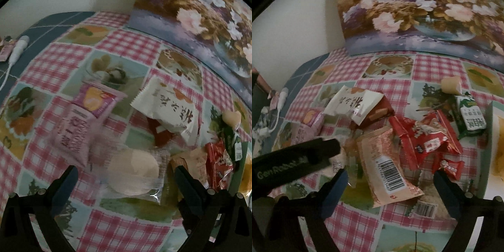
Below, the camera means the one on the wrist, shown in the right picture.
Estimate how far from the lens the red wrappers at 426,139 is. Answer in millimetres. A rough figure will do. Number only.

118

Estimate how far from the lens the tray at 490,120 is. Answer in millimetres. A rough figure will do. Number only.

116

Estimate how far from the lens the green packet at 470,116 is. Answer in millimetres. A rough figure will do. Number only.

131

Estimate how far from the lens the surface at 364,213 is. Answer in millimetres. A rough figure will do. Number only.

131

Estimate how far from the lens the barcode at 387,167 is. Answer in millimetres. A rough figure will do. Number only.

116

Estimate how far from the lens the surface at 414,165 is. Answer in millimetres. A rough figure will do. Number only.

118

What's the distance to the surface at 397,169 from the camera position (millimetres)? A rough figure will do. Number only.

113

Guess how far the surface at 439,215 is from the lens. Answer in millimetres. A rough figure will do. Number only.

104

